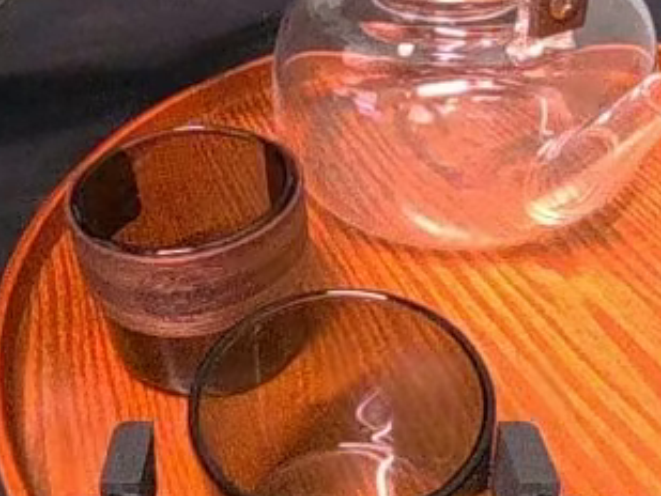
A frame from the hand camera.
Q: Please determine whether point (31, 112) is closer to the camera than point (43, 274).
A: No.
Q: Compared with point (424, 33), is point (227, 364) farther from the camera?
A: No.
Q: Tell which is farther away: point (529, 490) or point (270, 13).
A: Point (270, 13) is the farther one.
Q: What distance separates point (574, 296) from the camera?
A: 0.290 m.
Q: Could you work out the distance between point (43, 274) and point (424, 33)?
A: approx 0.164 m
